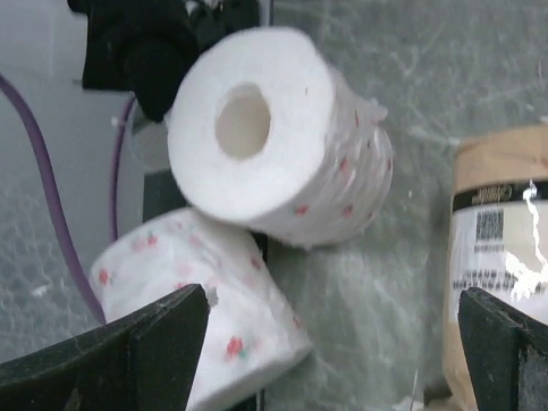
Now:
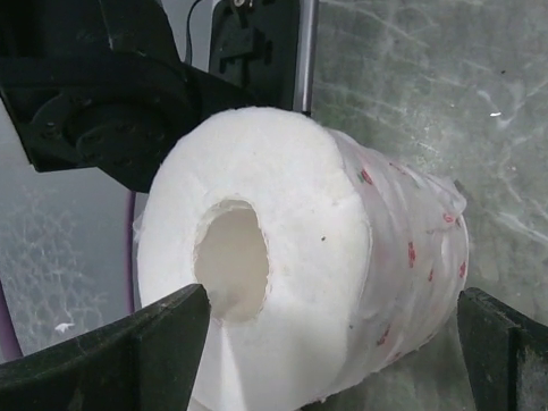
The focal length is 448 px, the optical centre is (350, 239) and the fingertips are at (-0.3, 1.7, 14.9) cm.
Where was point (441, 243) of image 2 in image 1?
[374, 132]
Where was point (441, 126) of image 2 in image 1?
[367, 79]
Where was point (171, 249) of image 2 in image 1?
[197, 122]
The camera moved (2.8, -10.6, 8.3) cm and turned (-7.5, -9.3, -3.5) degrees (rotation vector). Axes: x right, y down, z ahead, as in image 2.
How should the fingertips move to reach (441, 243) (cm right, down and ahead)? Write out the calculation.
Same point in image 1: (374, 132)
Lens distortion: small
With the camera's turn undone = (374, 132) rotated by (7.5, 9.3, 3.5) degrees = (460, 68)
Shift in y = 68 - 243 = -175 px
Pixels from centre = 68 - 239 = -171 px
Depth = (focal length * move down - pixels from centre * move ahead) / shift = (448 * (-10.6) - (-171) * 8.3) / (-175) = (-4748.8 - (-1419.3)) / (-175) = -3329.5 / (-175) = 19.0 cm
Right of the camera = (x - centre x) * depth / focal length = (441 - 350) * 19.0 / 448 = 3.9 cm
Down from the camera = (y - centre y) * depth / focal length = (243 - 239) * 19.0 / 448 = 0.2 cm
Offset = (right, down, depth) - fingertips = (3.9, 0.2, 19.0) - (-0.3, 1.7, 14.9) = (4.2, -1.5, 4.1) cm
Between the fingers? no
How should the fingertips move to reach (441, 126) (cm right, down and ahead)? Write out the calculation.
Same point in image 1: (367, 79)
Lens distortion: small
With the camera's turn undone = (367, 79) rotated by (7.5, 9.3, 3.5) degrees = (457, 8)
Shift in y = 8 - 126 = -118 px
Pixels from centre = 8 - 239 = -231 px
Depth = (focal length * move down - pixels from centre * move ahead) / shift = (448 * (-10.6) - (-231) * 8.3) / (-118) = (-4748.8 - (-1917.3)) / (-118) = -2831.5 / (-118) = 24.0 cm
Right of the camera = (x - centre x) * depth / focal length = (441 - 350) * 24.0 / 448 = 4.9 cm
Down from the camera = (y - centre y) * depth / focal length = (126 - 239) * 24.0 / 448 = -6.1 cm
Offset = (right, down, depth) - fingertips = (4.9, -6.1, 24.0) - (-0.3, 1.7, 14.9) = (5.2, -7.8, 9.1) cm
Between the fingers? no
